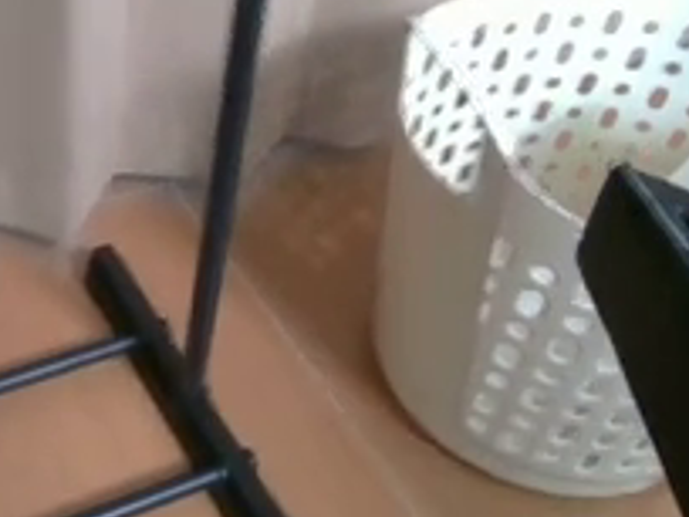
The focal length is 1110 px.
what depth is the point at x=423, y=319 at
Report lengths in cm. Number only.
99.2
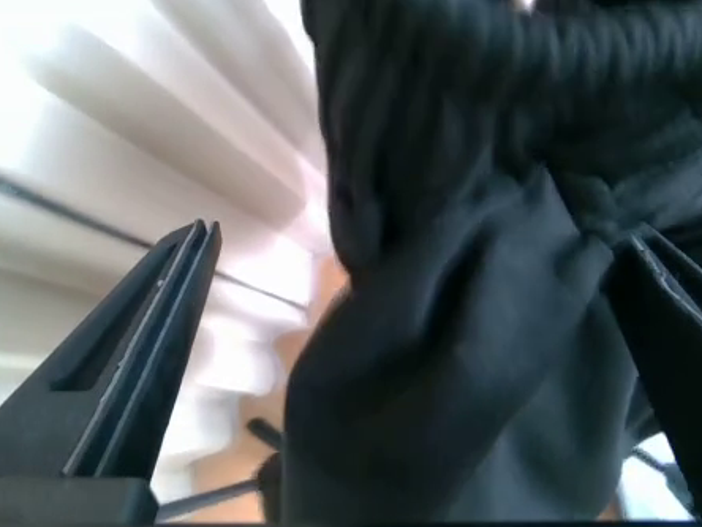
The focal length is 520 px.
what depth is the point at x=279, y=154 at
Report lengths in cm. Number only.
107.5
